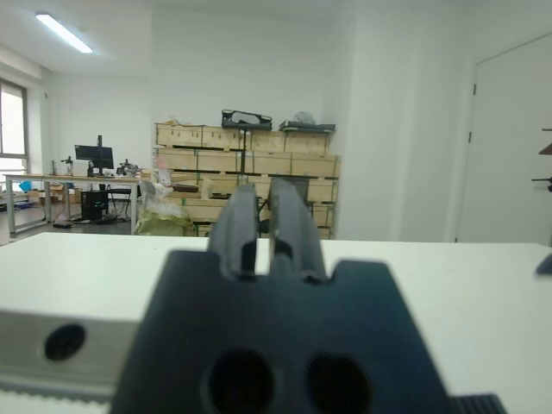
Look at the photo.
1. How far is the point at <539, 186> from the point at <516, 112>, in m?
Estimated: 0.65 m.
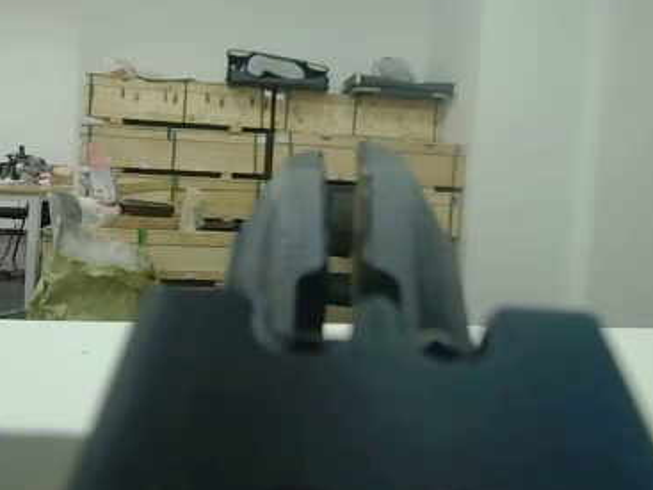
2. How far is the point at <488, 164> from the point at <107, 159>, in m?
Estimated: 1.90 m.
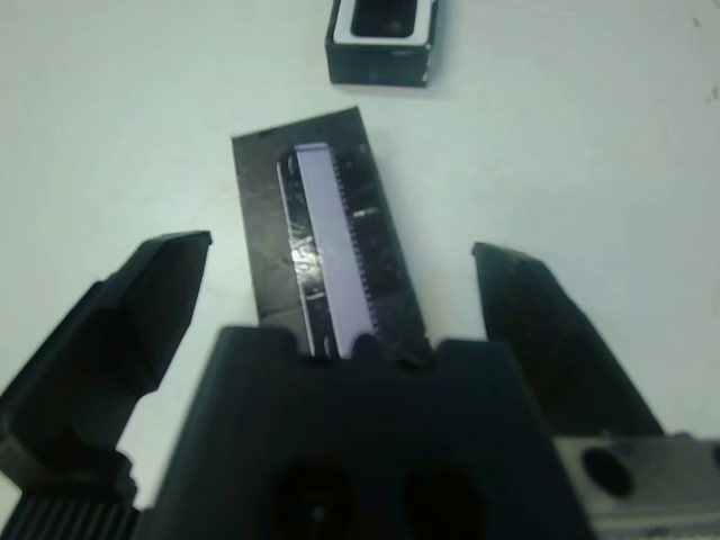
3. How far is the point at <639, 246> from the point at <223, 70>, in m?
Estimated: 0.22 m.
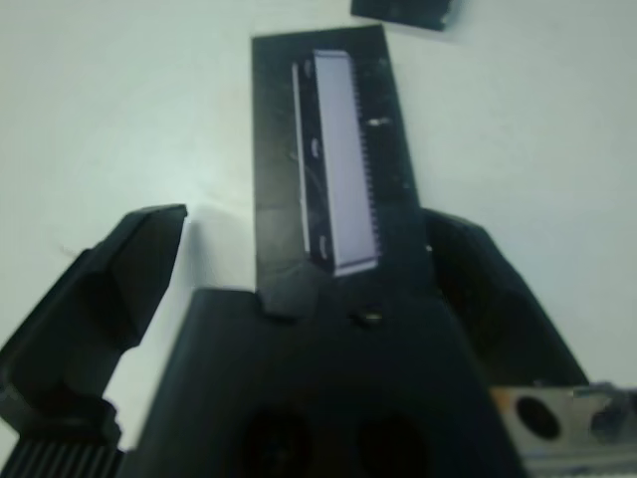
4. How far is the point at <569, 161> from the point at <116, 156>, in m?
Estimated: 0.20 m.
